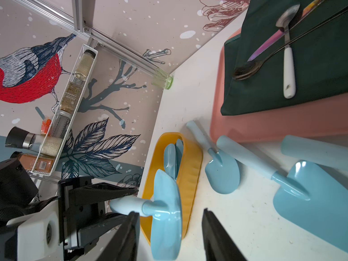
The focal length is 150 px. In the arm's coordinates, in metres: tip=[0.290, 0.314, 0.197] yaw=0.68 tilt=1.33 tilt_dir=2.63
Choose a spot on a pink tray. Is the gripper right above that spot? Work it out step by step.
Pink tray: pixel (278, 129)
Where the gripper would land: (302, 238)
Offset right in the picture ~ 0.031 m (measured in the arm's xy plane; from this camera angle, the point appears left of the landing spot)
Offset up in the picture ~ 0.128 m
Picture right, in the arm's axes = (cos(yaw), sin(yaw)) = (cos(0.68), sin(0.68)) = (0.778, 0.629)
Picture up, in the arm's axes = (-sin(yaw), cos(yaw)) = (-0.629, 0.778)
Move = offset right * picture right + offset up * picture up = 0.031 * (0.778, 0.629) + 0.128 * (-0.629, 0.778) = (-0.056, 0.119) m
Target = tip + move = (0.290, 0.314) + (-0.056, 0.119) = (0.234, 0.433) m
Distance to move = sqrt((-0.056)**2 + 0.119**2) = 0.132 m
Lined up (within 0.02 m)? 0.132 >= 0.02, so no
